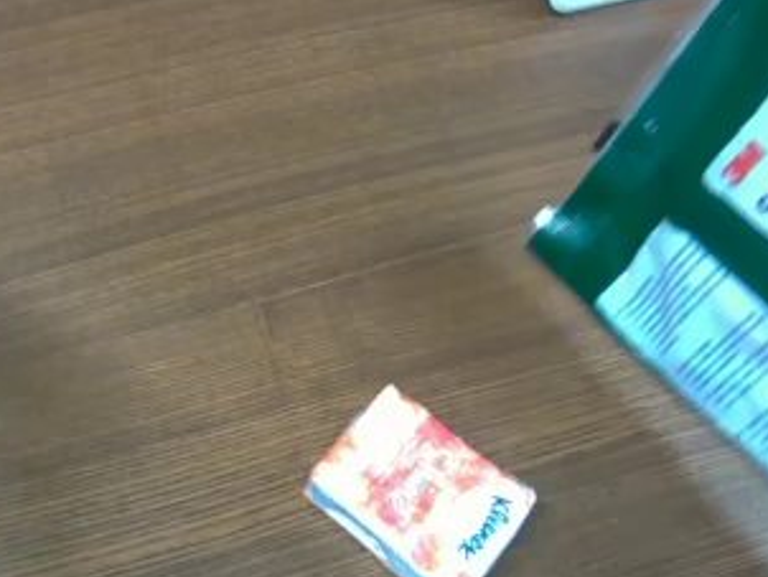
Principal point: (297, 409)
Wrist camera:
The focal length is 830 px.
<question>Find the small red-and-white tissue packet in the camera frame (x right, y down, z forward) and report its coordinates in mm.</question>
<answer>43, 29, 314</answer>
